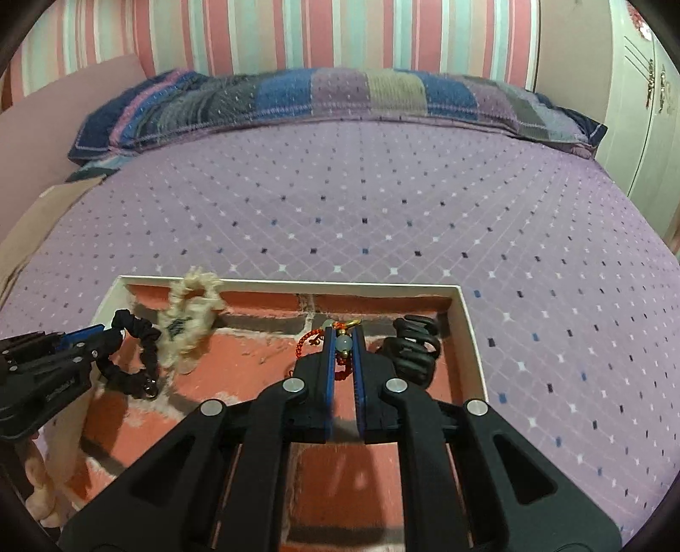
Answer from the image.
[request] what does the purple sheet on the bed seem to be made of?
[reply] it looks like it's made of woven fabric.
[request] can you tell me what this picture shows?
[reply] a black gripper reaches over a brick-patterned tray holding a few hair ties and a red beaded band, with a bed covered in a purple speckled sheet behind it.
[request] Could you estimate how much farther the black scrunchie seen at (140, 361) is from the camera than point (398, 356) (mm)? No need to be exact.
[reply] 33mm
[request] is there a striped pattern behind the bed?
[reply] yes, there's a pattern of vertical stripes behind the bed.
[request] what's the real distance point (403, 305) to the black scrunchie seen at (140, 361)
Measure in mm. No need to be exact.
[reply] 240mm
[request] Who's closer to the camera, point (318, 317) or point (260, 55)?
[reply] Point (318, 317)
